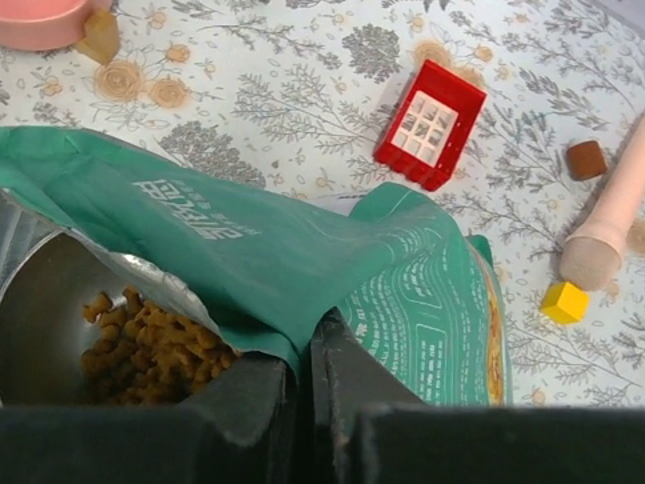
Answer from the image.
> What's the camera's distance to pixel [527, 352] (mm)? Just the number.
491
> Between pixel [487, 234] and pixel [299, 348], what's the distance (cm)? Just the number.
43.5
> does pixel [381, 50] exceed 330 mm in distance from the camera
Yes
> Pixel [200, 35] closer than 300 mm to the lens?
No
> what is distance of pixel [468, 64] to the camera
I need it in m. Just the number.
0.563
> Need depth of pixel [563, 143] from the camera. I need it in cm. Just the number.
56.5
